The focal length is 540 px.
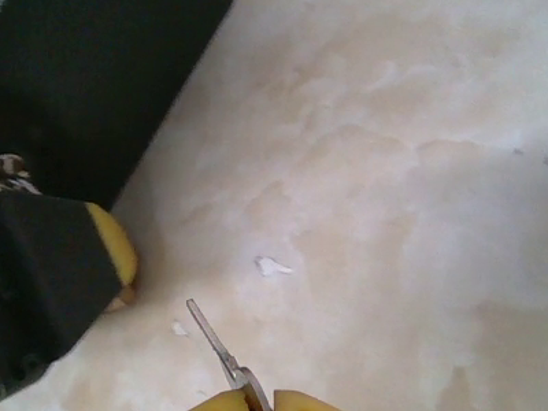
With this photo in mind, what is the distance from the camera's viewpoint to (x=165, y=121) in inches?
9.98

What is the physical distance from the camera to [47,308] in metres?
0.167

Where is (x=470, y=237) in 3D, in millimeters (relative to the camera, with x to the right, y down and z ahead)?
(53, 9, 146)

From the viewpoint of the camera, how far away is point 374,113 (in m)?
0.176

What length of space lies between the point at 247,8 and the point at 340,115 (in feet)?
0.256

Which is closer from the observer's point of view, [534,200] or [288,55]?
[534,200]

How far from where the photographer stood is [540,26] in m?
0.147

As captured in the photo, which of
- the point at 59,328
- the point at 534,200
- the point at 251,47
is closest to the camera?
the point at 534,200

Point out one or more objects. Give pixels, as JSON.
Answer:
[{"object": "key", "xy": [219, 348]}]

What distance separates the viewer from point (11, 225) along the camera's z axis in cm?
16.9

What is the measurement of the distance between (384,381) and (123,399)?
0.127 m

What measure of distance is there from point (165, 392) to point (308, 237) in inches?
3.54

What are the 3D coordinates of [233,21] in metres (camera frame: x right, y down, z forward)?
(-0.018, -0.080, 0.235)

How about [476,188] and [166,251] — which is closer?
[476,188]

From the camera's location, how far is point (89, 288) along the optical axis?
187mm

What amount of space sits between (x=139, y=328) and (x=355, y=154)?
0.405ft

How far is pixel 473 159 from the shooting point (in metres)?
0.151

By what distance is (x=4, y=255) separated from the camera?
16.8 centimetres
